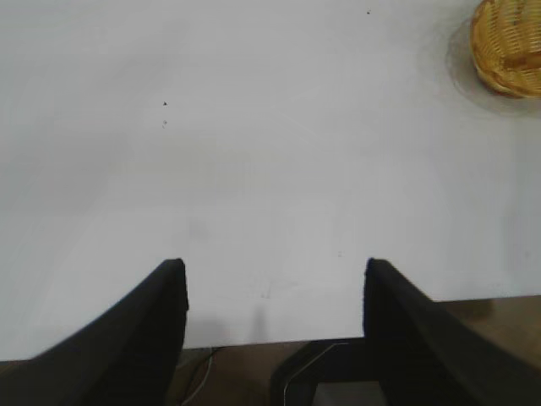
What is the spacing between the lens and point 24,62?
0.42 m

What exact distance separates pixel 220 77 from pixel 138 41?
0.09 m

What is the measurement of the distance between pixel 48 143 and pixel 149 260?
142 mm

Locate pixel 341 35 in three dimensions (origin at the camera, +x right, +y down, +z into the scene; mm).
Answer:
(64, -153, 432)

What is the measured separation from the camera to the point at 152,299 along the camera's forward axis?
0.10 meters

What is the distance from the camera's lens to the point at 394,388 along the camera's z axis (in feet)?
0.32

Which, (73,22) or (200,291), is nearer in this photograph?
(200,291)

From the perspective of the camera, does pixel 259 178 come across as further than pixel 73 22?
No

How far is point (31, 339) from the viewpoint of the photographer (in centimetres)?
34.5

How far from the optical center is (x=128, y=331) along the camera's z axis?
0.08 meters

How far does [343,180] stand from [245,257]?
11.0cm

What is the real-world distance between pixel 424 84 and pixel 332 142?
0.355 ft

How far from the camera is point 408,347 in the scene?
8.9 centimetres

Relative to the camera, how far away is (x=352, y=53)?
16.78 inches

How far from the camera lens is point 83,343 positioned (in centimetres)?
7.8

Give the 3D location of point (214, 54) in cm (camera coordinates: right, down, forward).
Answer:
(-6.0, -13.2, 42.3)

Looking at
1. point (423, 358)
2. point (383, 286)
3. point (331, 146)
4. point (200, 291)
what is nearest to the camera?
point (423, 358)

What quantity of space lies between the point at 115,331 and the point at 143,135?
1.104ft

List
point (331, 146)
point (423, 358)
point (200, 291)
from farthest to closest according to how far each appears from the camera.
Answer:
point (331, 146), point (200, 291), point (423, 358)

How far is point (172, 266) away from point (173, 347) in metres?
0.02

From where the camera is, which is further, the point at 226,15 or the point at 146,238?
the point at 226,15

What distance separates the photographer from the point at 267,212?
0.38 m

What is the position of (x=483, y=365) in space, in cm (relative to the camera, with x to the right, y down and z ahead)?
(3.4, 2.9, 7.3)
